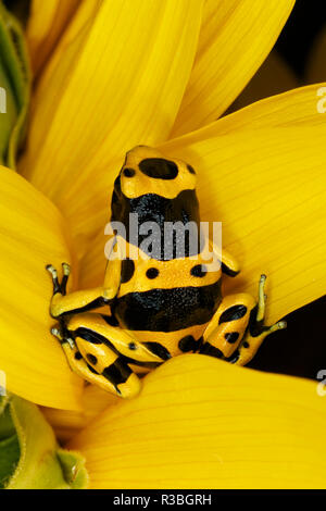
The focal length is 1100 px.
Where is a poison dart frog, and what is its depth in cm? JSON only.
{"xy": [155, 289], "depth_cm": 17.5}
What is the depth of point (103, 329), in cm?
18.0
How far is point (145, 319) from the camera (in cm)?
17.5
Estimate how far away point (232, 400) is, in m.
0.149
